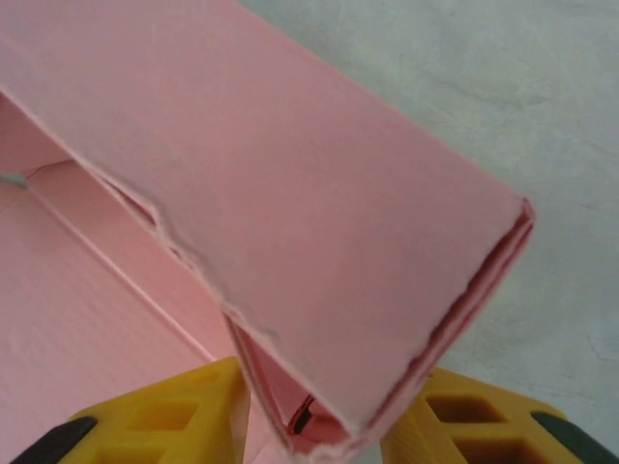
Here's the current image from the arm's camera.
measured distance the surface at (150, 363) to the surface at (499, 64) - 8.5 inches
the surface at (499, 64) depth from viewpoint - 7.6 inches
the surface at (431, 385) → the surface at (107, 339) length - 5.1 inches
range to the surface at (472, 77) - 7.5 inches
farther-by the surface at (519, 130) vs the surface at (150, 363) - 1.3 inches
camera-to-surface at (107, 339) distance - 5.9 inches
